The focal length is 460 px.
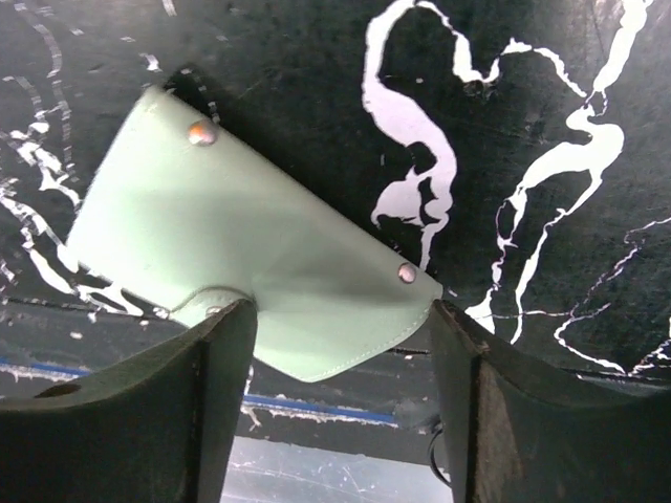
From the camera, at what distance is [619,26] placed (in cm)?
8.9

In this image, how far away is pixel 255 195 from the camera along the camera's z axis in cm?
12.6

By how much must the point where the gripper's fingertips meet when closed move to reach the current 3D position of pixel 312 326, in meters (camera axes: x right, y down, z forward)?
(-0.009, 0.006, 0.006)

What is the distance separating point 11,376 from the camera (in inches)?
11.75

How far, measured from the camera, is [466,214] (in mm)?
132

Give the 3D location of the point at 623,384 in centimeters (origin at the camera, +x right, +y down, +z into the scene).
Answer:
(11.8, 5.4, 17.7)

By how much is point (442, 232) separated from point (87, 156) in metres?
0.113

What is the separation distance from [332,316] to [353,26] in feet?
0.287

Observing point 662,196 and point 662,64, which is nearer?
point 662,64

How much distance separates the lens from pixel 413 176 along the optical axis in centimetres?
12.6

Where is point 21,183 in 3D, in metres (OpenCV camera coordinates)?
(-0.108, -0.023, 0.162)

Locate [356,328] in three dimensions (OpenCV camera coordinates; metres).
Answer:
(0.007, 0.026, 0.153)

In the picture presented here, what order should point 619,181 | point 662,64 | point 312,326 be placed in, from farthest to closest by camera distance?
point 312,326 → point 619,181 → point 662,64

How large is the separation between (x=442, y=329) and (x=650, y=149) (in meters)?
0.069

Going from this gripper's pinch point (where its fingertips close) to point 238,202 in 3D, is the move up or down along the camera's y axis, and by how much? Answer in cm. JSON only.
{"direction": "up", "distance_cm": 3.3}

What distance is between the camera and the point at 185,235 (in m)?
0.139

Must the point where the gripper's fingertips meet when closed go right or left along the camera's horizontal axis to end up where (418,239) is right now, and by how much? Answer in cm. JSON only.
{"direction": "right", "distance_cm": 2.5}

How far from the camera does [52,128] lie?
141 mm

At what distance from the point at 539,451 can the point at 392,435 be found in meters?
0.205

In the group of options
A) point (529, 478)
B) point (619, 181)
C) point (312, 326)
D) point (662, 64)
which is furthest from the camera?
point (312, 326)

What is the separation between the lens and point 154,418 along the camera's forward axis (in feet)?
0.264

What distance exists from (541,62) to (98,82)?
0.113 metres

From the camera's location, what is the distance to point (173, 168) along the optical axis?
0.403 feet

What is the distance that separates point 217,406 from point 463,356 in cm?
6.2

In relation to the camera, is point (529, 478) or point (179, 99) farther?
point (179, 99)

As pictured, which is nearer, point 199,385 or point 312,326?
point 199,385

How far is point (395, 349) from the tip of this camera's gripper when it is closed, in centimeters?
5.6
